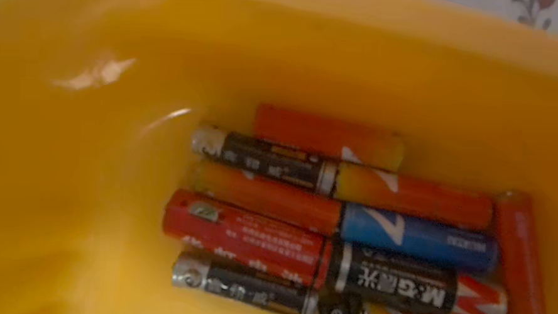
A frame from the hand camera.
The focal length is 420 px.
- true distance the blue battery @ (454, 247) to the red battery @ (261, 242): 2.1 inches
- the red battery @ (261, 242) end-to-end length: 1.8 inches
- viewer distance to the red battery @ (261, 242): 4.6 inches
